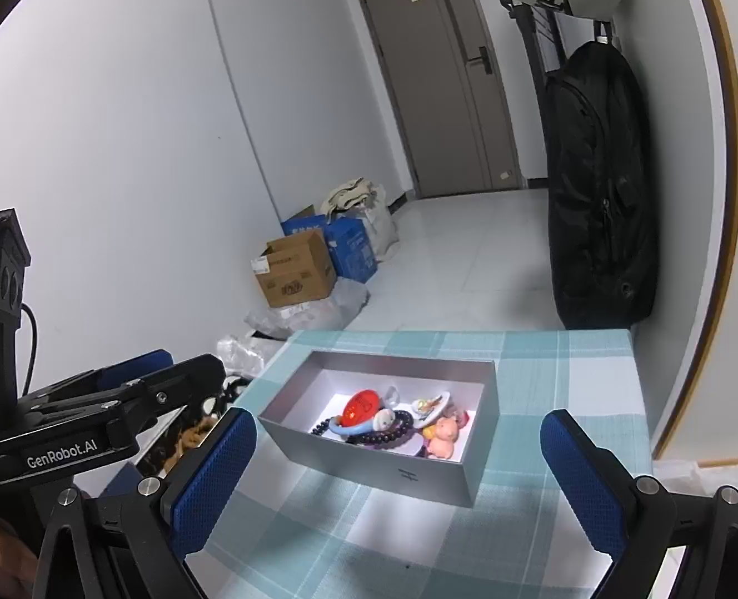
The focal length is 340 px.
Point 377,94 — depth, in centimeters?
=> 225.1 cm or so.
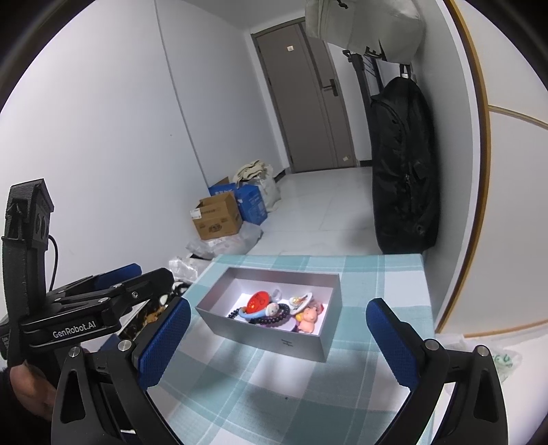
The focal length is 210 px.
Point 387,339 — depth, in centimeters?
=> 7.6 cm or so.
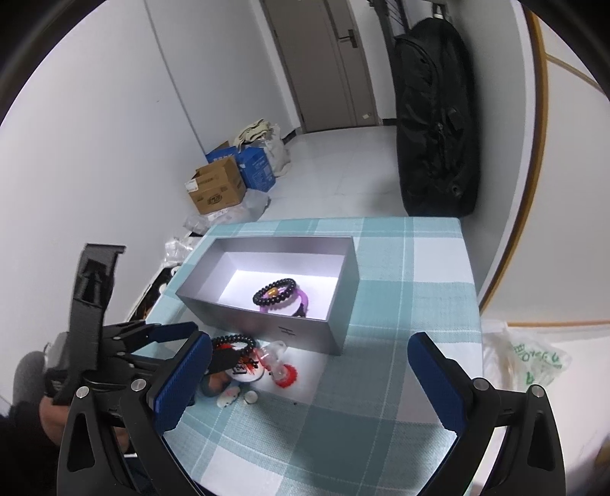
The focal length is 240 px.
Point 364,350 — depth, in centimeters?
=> 20.3 cm or so.
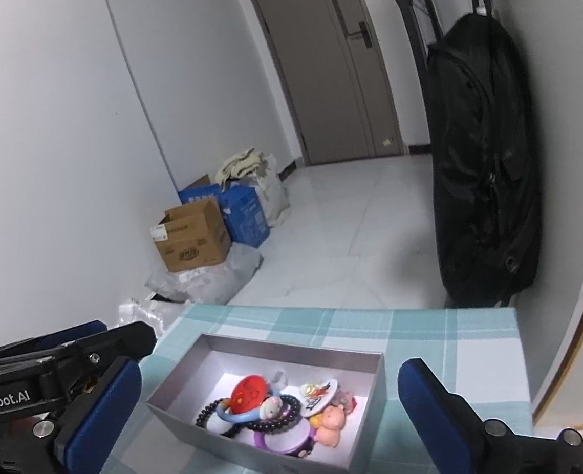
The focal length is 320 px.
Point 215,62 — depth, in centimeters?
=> 173.6 cm or so.
